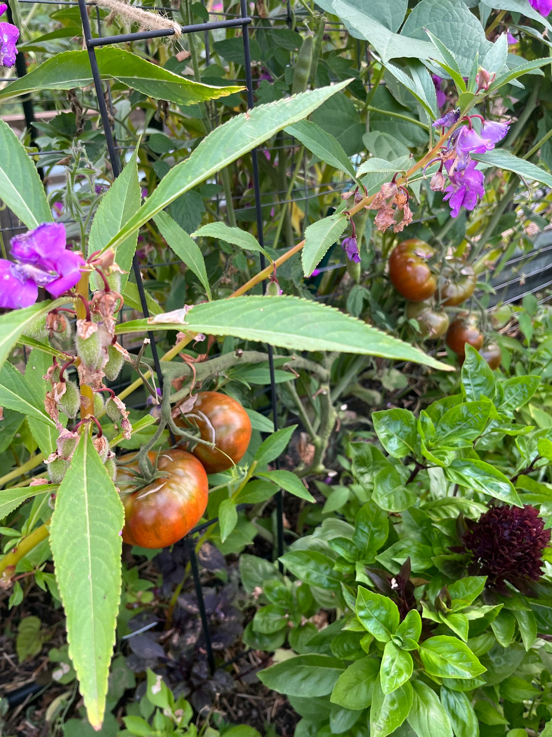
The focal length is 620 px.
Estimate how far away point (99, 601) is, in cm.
29.0
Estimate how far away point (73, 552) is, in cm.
29.8
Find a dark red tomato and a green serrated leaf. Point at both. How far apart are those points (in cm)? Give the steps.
Dark red tomato: at (163, 500), depth: about 42.2 cm
Green serrated leaf: at (88, 569), depth: about 29.6 cm
Difference in the image plane: about 1.5 cm
Depth difference = 42.2 - 29.6 = 12.6 cm
Straight-line distance = sqrt(difference in the image plane^2 + depth difference^2) = sqrt(1.5^2 + 12.6^2) = 12.7 cm
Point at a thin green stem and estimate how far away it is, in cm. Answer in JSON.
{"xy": [398, 116], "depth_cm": 61.0}
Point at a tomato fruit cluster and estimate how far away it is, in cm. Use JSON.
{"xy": [183, 474], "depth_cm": 44.2}
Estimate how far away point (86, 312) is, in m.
0.31
